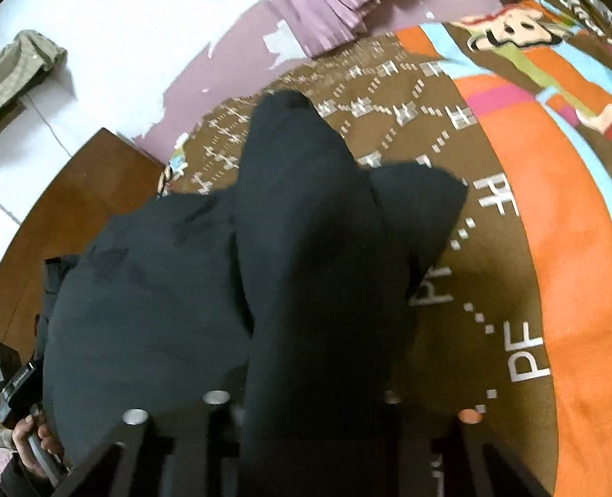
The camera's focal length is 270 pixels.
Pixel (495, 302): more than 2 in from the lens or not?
Yes.
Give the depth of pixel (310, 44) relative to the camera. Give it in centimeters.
72.1 cm.
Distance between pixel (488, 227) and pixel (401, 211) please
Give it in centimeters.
5.6 cm.
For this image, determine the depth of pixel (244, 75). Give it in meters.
0.890 m.
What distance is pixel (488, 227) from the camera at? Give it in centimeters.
13.5 cm.
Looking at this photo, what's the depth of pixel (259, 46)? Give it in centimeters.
78.4 cm.
